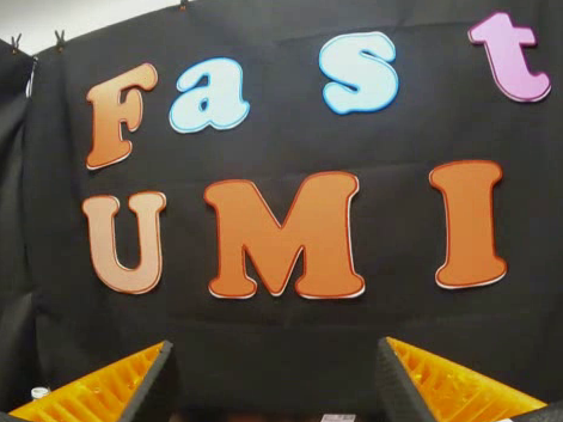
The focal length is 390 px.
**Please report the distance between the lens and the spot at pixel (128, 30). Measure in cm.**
101.9 cm.

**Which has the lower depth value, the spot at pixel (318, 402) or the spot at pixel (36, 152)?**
The spot at pixel (318, 402).

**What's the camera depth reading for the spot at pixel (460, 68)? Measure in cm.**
75.6 cm.

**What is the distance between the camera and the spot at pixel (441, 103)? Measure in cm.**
75.8 cm.

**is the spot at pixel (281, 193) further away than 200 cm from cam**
No.

